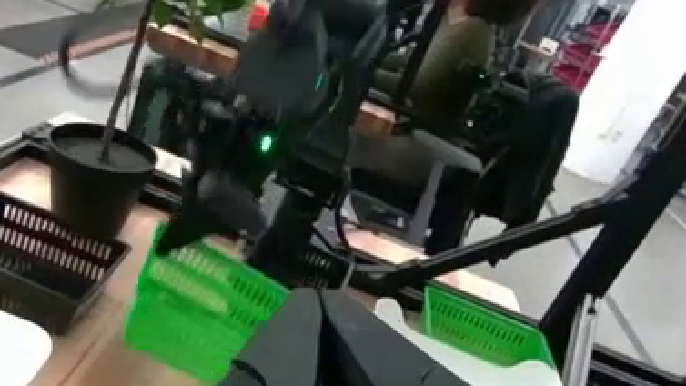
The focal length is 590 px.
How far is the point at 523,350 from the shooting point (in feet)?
2.24

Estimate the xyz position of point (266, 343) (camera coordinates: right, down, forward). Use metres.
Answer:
(-0.011, 0.020, 0.079)

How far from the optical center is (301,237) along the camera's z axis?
0.75m

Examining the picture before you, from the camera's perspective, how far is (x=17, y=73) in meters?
3.26

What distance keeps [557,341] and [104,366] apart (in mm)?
552

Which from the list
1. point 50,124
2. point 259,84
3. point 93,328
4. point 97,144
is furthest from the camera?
point 50,124

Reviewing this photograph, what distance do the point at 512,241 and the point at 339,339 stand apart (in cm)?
69.6

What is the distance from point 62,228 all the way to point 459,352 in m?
0.43

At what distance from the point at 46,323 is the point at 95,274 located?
3.58 inches

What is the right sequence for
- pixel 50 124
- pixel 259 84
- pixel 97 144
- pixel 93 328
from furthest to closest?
pixel 50 124
pixel 97 144
pixel 93 328
pixel 259 84

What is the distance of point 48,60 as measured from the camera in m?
3.62

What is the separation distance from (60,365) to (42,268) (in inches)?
5.06

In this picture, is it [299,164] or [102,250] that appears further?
[299,164]

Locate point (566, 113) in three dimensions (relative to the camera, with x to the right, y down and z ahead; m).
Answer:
(0.655, -0.232, 1.843)

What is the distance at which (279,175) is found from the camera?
73.8 centimetres

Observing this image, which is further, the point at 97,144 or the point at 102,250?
the point at 97,144

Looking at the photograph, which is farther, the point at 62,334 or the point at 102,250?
the point at 102,250

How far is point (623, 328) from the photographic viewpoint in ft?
10.47

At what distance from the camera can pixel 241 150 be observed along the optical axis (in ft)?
1.49

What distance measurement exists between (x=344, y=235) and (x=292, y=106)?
1.232ft

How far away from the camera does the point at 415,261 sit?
0.79 metres

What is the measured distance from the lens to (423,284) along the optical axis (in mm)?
791

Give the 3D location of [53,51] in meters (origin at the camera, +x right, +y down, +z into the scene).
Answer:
(-1.932, -0.945, 3.761)
